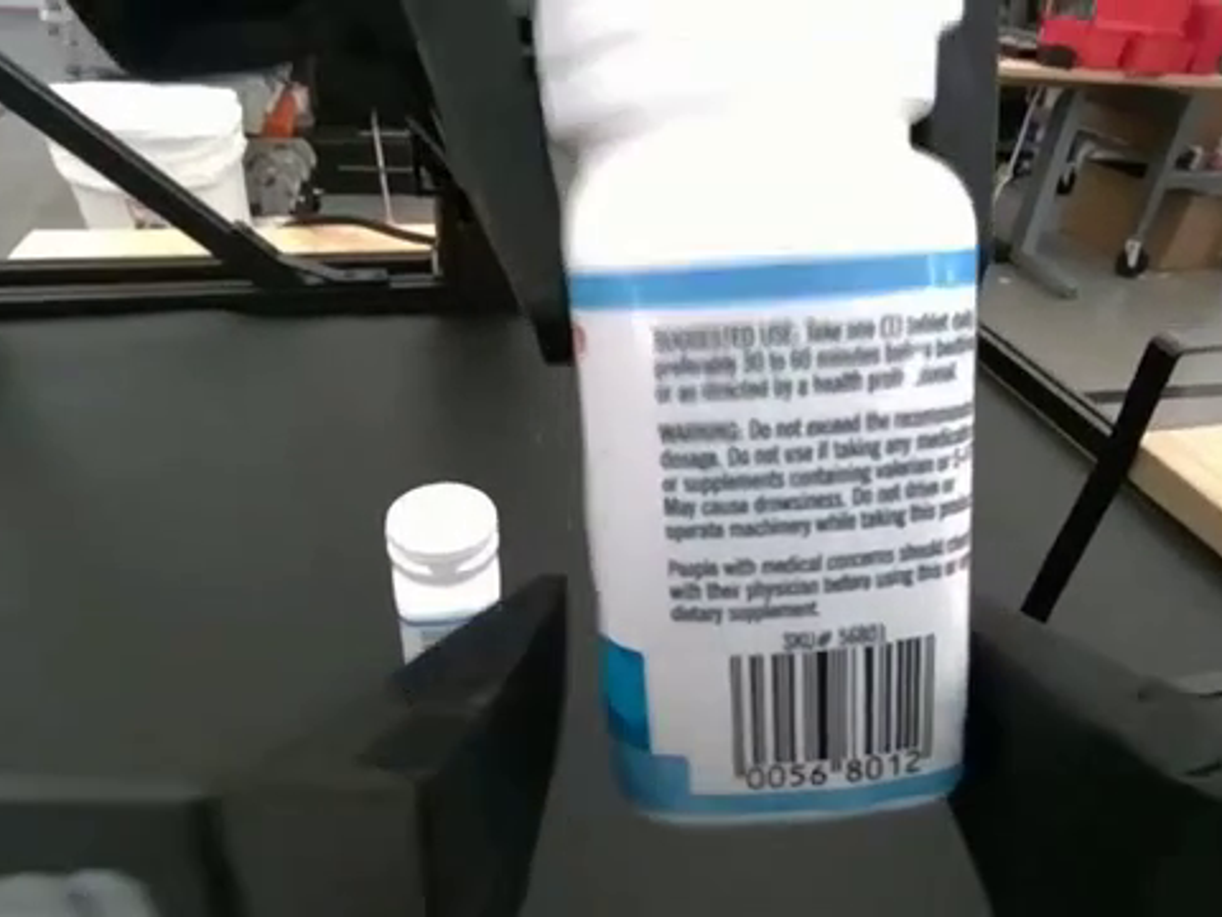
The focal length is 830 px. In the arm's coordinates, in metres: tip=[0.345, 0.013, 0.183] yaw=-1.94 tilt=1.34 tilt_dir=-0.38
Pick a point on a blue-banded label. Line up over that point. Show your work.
Blue-banded label: pixel (777, 510)
Going straight down, the gripper lands at: (733, 602)
Offset right in the picture ≈ -0.001 m
Offset up in the picture ≈ -0.020 m (as if seen from straight overhead; perspective puts the point's pixel above the landing spot)
Picture right, in the arm's axes = (cos(yaw), sin(yaw)) = (cos(-1.94), sin(-1.94)) = (-0.361, -0.933)
Picture up, in the arm's axes = (-sin(yaw), cos(yaw)) = (0.933, -0.361)
Move = offset right · picture right + offset up · picture up = -0.001 · (-0.361, -0.933) + (-0.020) · (0.933, -0.361) = (-0.018, 0.008) m
New position = tip + move = (0.345, 0.013) + (-0.018, 0.008) = (0.327, 0.021) m
Distance to move = √((-0.018)² + 0.008²) = 0.01970 m
Lined up before moving (within 0.02 m)? 0.01970 < 0.02, so yes
